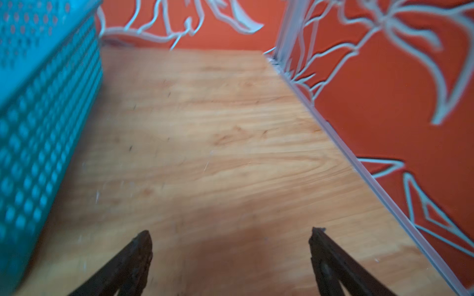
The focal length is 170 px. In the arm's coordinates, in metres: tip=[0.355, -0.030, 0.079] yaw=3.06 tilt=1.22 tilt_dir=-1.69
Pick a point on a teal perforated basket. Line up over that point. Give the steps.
Teal perforated basket: pixel (50, 58)
Spot straight below the gripper: (222, 262)
Error right in the picture: about -0.137 m
Error up in the picture: about 0.100 m
Picture right, in the arm's axes = (cos(yaw), sin(yaw)) = (cos(3.06), sin(3.06)) = (-0.997, 0.082)
Picture up, in the arm's axes = (-sin(yaw), cos(yaw)) = (-0.082, -0.997)
Move = error right * picture right + error up * picture up = -0.137 * (-0.997, 0.082) + 0.100 * (-0.082, -0.997) = (0.128, -0.111) m
New position = tip + move = (0.355, -0.030) + (0.128, -0.111) = (0.483, -0.141) m
Length of the move = sqrt(0.128^2 + (-0.111)^2) = 0.169 m
Already lined up (within 0.02 m)? 0.169 >= 0.02, so no
